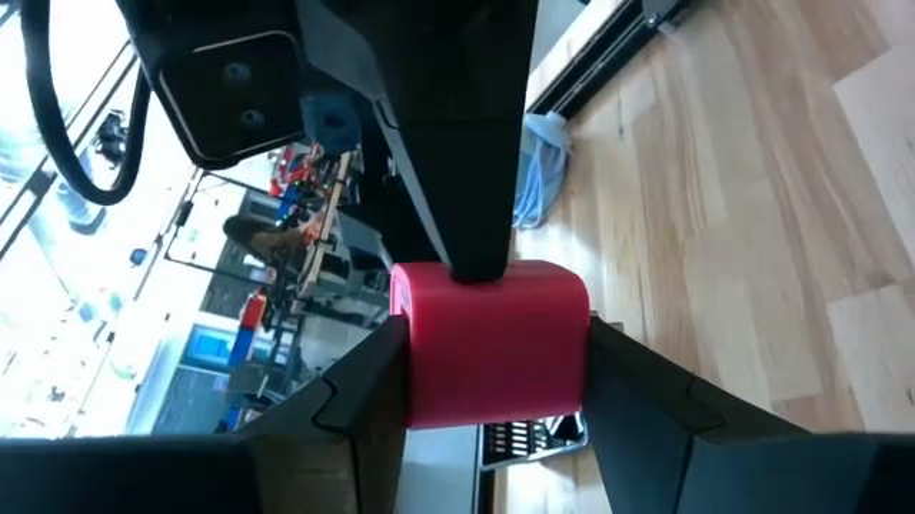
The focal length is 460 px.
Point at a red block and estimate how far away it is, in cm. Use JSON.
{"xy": [496, 333], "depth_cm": 8.9}
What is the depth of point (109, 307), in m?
3.30
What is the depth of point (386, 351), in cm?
8.3
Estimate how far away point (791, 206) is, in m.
0.30
